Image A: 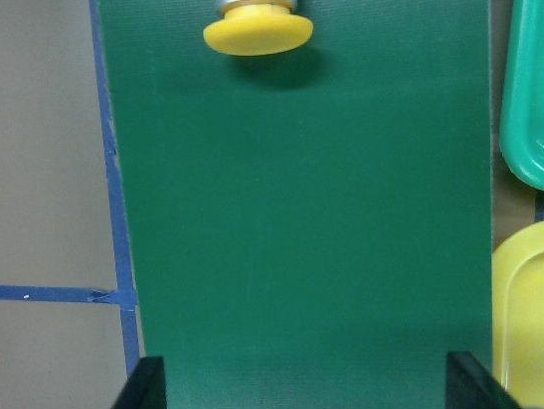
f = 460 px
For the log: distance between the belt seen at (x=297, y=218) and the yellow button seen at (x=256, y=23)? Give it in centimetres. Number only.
7.7
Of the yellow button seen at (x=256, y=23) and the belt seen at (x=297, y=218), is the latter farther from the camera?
yes
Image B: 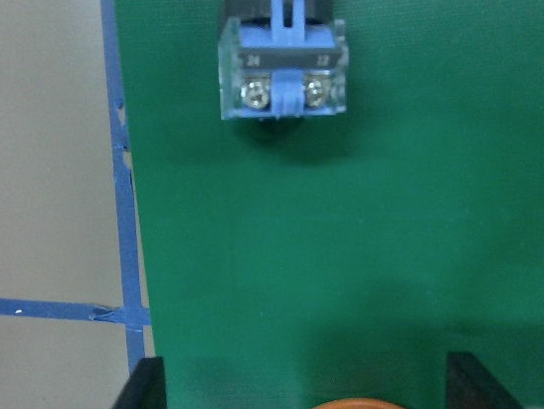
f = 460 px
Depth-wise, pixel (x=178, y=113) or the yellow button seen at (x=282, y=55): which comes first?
yellow button seen at (x=282, y=55)
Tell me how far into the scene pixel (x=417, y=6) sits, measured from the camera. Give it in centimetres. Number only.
13.9
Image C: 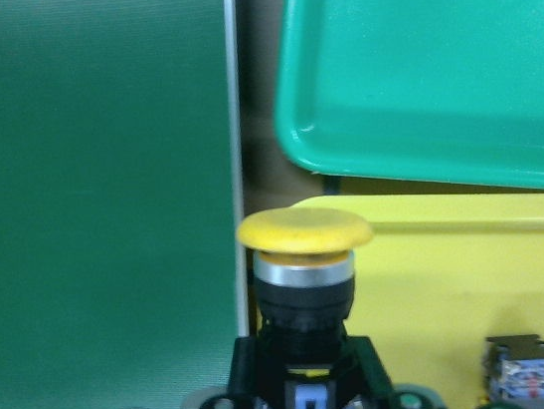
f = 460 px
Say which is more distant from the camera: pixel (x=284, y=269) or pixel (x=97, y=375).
pixel (x=97, y=375)
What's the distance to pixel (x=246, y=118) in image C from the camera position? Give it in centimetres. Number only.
26.2
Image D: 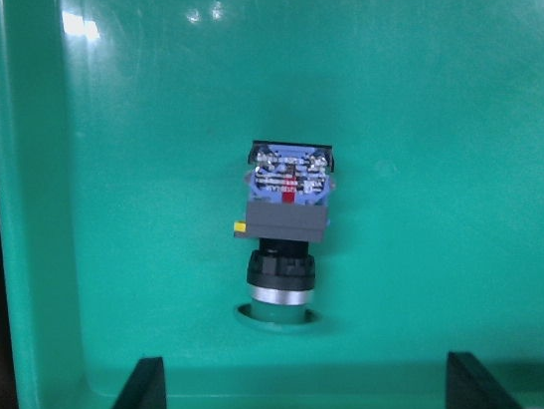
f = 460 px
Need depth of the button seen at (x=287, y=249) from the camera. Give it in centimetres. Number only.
18.8
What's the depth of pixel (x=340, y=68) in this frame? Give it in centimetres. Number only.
20.4
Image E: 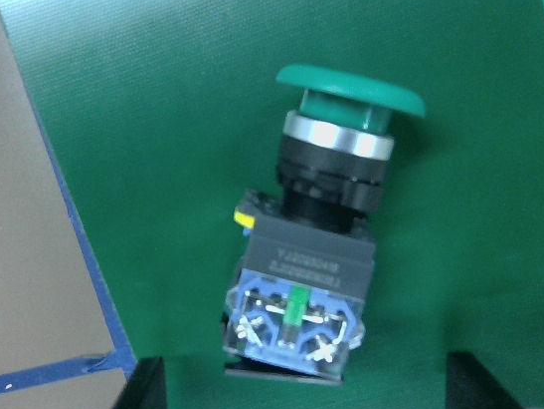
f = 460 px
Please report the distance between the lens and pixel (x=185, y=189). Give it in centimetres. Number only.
14.1
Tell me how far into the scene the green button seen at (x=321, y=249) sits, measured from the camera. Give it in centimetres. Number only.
11.0
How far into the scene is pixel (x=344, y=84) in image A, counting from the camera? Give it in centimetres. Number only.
17.5
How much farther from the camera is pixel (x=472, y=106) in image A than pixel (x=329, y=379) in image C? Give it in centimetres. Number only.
5.1
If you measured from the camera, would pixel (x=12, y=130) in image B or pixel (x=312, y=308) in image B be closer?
pixel (x=312, y=308) in image B
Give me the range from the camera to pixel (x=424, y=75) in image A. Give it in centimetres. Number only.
17.0
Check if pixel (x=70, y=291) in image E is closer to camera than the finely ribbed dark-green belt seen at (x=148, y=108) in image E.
no
